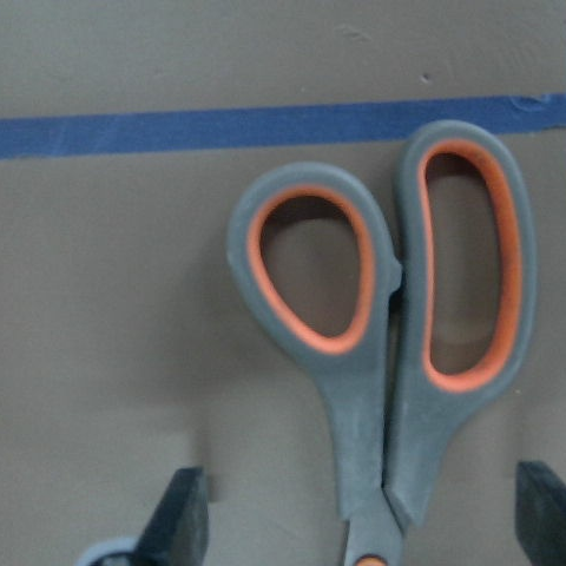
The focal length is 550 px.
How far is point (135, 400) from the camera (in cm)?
14.7
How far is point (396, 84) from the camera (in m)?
0.144
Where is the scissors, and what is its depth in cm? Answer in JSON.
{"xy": [387, 471], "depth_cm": 14.6}
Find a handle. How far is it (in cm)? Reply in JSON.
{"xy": [434, 401], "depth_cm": 14.2}
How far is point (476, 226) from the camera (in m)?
0.148
